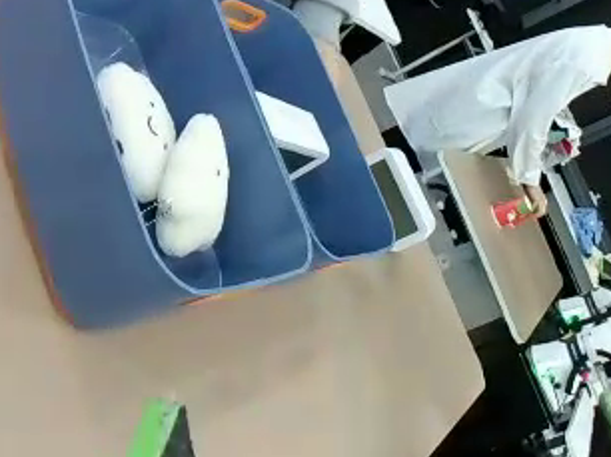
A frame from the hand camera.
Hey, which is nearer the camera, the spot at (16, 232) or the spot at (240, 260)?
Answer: the spot at (16, 232)
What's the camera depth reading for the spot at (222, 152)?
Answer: 54.7 centimeters
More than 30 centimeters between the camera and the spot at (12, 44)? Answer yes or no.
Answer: yes
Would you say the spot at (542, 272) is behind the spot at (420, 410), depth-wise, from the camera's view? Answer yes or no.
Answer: yes
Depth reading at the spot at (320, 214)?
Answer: 77.9 centimeters
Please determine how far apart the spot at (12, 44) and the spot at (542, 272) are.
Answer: 232.6 centimeters
